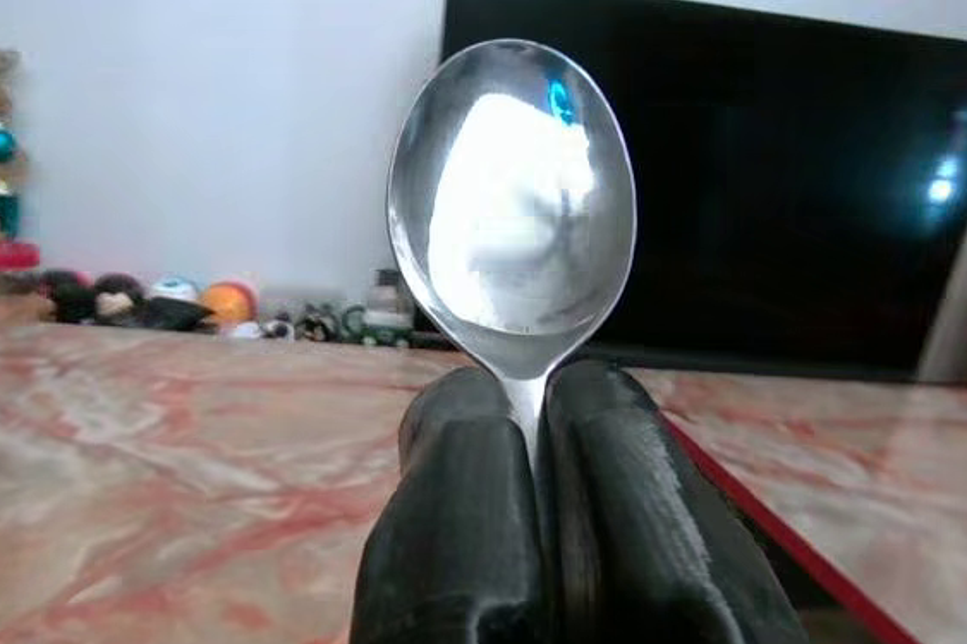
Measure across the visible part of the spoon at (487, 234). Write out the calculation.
Real span ≈ 4.1 cm
Edge pixels: (389, 188), (618, 297)
Span in the image = √((618 − 389)² + (297 − 188)²) = 254 px
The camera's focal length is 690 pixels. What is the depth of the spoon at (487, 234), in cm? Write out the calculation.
Distance = focal length × real span ÷ span in the image = 690 × 4.1 ÷ 254 = 11.1 cm
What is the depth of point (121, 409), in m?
0.608
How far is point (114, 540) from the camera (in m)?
0.419
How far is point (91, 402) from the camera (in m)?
0.617
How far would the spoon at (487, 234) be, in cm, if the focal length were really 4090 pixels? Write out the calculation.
Distance = focal length × real span ÷ span in the image = 4090 × 4.1 ÷ 254 = 66.0 cm
